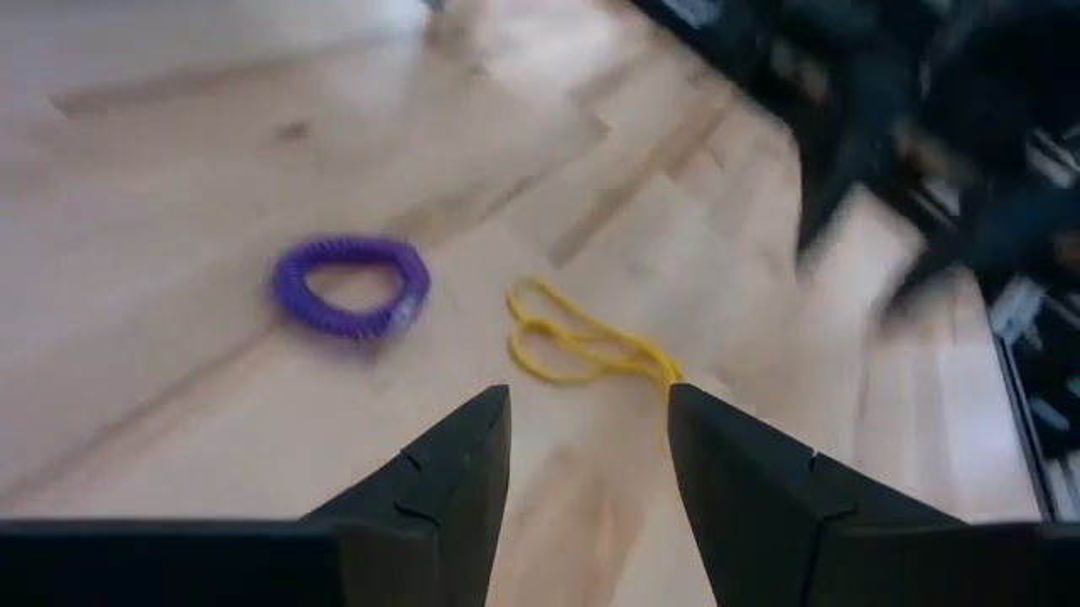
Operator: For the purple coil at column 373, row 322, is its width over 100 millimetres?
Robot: Nope
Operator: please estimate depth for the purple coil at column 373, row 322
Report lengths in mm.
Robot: Around 186 millimetres.
